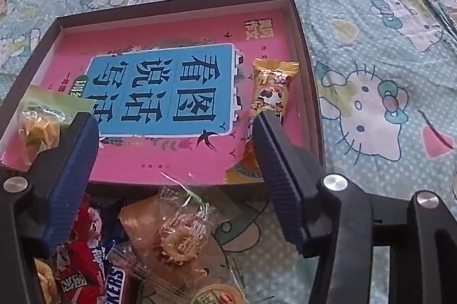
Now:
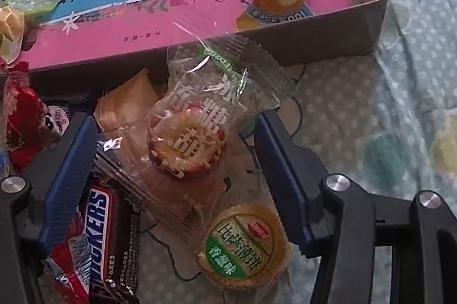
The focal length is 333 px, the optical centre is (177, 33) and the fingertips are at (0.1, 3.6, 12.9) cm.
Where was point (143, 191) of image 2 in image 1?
[149, 272]
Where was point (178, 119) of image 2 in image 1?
[179, 232]
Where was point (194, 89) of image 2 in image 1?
[187, 216]
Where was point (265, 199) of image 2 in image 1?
[231, 282]
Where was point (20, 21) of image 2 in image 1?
[54, 130]
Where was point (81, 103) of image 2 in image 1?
[108, 207]
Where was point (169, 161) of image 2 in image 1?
[174, 256]
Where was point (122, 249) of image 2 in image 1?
out of view
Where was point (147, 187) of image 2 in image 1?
[153, 270]
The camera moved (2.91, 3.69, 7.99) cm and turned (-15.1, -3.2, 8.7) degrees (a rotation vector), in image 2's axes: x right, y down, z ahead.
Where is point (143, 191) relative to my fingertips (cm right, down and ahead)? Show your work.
Match in image 1: (149, 272)
Lens distortion: too large to triangulate
Depth: about 13.2 cm
Right of the camera: about -1.5 cm
Down from the camera: about 6.9 cm
From the fingertips = (right, down, depth) - fingertips = (-1.5, 6.9, 13.2) - (0.1, 3.6, 12.9) = (-1.6, 3.3, 0.3) cm
Is that point where the fingertips would close? no
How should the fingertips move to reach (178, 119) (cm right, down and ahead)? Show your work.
Match in image 1: (179, 232)
Lens distortion: too large to triangulate
Depth: about 12.2 cm
Right of the camera = (x - centre x) * depth / focal length = (178 - 177) * 12.2 / 333 = 0.0 cm
Down from the camera = (y - centre y) * depth / focal length = (119 - 33) * 12.2 / 333 = 3.2 cm
From the fingertips = (right, down, depth) - fingertips = (0.0, 3.2, 12.2) - (0.1, 3.6, 12.9) = (-0.1, -0.4, -0.7) cm
Is that point where the fingertips would close? yes
